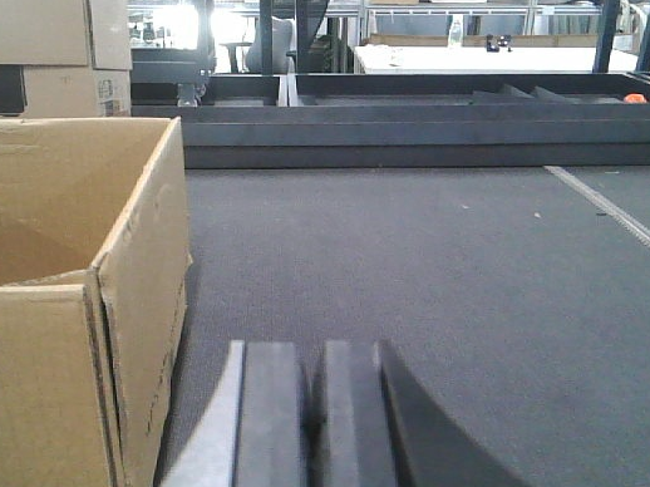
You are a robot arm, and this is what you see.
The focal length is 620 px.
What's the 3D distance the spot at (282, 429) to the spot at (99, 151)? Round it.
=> 53 cm.
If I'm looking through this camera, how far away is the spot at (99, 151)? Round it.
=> 56 cm.
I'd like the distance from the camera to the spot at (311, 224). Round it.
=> 82 cm.
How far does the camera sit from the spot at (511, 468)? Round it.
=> 45 cm.
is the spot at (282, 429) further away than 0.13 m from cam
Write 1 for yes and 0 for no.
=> 0
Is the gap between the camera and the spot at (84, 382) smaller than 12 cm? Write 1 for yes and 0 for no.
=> 0
